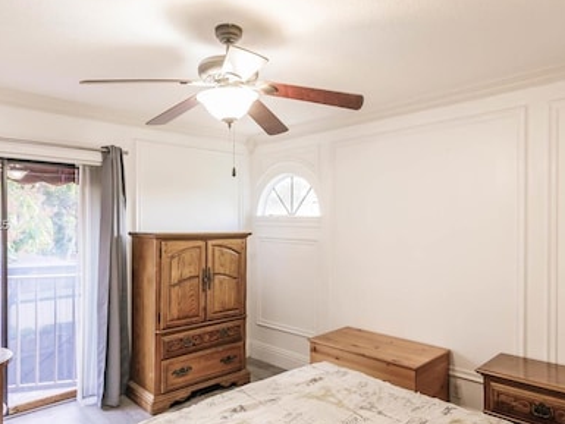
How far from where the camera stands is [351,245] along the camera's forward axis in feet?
12.1

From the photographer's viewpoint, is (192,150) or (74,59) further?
(192,150)

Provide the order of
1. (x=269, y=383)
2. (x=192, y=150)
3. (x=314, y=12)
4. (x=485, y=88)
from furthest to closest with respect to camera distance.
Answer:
1. (x=192, y=150)
2. (x=485, y=88)
3. (x=269, y=383)
4. (x=314, y=12)

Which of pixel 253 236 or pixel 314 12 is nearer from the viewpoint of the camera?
pixel 314 12

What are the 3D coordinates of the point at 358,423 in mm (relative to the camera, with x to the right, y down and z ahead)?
(347, 958, 1857)

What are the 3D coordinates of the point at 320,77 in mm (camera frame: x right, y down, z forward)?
(246, -854, 2691)

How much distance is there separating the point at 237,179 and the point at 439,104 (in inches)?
87.4

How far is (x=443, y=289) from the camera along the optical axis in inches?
121

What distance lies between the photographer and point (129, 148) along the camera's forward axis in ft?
12.3

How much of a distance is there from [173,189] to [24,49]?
1859 mm

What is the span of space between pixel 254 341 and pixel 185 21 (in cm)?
348

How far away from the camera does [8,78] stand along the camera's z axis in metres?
2.78

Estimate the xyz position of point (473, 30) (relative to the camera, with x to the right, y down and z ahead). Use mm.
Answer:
(935, -886, 2062)

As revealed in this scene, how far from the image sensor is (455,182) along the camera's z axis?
9.92 feet

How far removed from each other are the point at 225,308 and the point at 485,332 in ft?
6.91

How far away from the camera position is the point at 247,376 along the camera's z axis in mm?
3836

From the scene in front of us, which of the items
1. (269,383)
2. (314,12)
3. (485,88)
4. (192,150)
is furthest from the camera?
(192,150)

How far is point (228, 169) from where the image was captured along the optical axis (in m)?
4.44

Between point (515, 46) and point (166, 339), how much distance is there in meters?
3.09

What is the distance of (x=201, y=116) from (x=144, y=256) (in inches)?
51.5

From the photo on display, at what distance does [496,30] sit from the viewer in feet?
6.76

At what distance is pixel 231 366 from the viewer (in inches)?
147

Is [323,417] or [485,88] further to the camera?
[485,88]
